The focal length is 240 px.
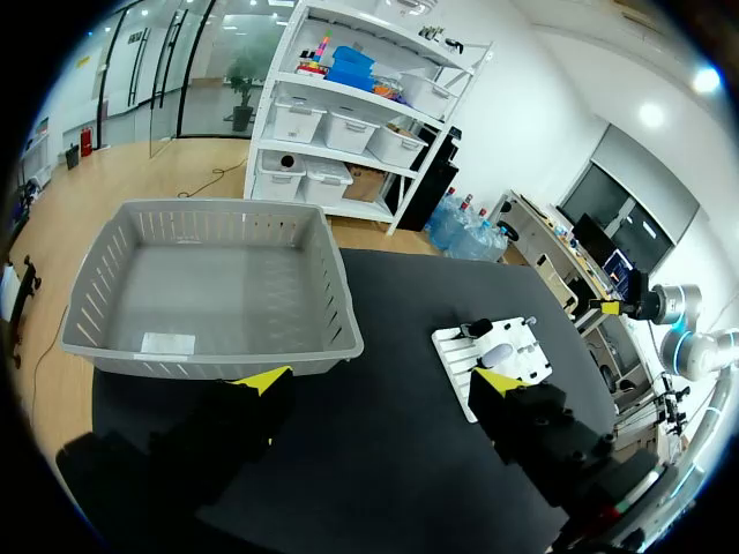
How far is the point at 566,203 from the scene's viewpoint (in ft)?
7.71

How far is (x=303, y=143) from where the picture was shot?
1.22m

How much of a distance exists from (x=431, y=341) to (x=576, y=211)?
10.472 feet

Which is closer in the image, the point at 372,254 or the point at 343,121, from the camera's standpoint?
the point at 372,254

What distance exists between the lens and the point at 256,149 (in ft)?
3.65

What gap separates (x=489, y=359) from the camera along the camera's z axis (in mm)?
326

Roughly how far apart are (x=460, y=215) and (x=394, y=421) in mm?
1909

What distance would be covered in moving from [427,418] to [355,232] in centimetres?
166.7

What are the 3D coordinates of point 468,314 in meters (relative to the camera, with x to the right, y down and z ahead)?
(0.168, 0.063, 0.446)

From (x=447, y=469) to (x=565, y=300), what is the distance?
1.53 metres

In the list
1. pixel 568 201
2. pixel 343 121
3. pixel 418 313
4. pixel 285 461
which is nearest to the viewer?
pixel 285 461

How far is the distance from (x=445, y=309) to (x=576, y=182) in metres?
3.19

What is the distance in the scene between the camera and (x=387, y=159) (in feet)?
4.75

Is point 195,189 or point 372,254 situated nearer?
point 372,254

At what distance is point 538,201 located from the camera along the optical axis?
2.60 meters

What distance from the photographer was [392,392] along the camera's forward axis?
11.00 inches

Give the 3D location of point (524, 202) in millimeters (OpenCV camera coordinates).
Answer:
(1567, -865, 2215)

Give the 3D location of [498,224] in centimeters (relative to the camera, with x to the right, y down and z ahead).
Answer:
(123.8, -60.7, 230.8)

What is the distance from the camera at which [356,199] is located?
1830 millimetres

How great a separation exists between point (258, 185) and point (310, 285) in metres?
1.44

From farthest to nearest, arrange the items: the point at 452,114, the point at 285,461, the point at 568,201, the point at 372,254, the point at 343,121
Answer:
the point at 568,201 → the point at 452,114 → the point at 343,121 → the point at 372,254 → the point at 285,461

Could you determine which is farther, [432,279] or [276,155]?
[276,155]

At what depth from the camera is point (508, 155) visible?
202.6 centimetres
